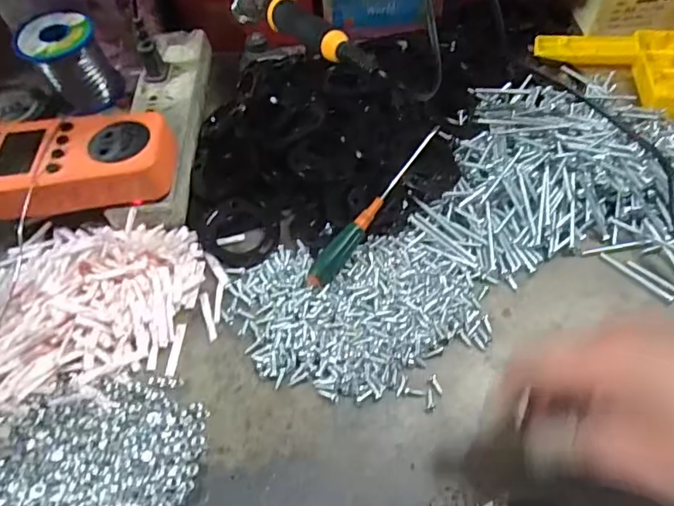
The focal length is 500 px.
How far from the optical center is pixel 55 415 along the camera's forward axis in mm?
316

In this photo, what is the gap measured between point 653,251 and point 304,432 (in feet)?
0.930

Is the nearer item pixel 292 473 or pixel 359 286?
pixel 292 473

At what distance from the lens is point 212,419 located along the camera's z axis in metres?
0.312

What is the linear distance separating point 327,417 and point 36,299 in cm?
19.6

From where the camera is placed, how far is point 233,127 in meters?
0.431

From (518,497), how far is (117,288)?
27.7 centimetres

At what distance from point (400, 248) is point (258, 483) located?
0.579 feet

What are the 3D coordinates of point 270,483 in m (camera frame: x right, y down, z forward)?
(-0.037, 0.131, 0.289)

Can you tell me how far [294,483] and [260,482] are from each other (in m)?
0.019

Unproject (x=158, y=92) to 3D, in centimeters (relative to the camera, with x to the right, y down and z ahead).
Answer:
(-15.0, -13.5, 43.8)

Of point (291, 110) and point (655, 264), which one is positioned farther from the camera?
point (291, 110)

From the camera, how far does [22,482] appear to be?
292mm

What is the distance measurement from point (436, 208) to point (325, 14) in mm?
259

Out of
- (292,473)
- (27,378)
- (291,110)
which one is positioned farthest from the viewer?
(291,110)

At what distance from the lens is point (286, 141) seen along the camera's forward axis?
15.74 inches

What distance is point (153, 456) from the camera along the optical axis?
0.975ft

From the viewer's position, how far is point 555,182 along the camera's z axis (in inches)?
14.37

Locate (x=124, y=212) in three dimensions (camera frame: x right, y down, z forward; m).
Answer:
(-0.151, -0.029, 0.374)

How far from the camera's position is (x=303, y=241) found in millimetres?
377

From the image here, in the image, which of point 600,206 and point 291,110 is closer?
point 600,206

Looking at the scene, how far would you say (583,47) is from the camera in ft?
1.585

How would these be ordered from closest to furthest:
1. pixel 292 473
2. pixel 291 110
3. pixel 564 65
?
pixel 292 473 < pixel 291 110 < pixel 564 65
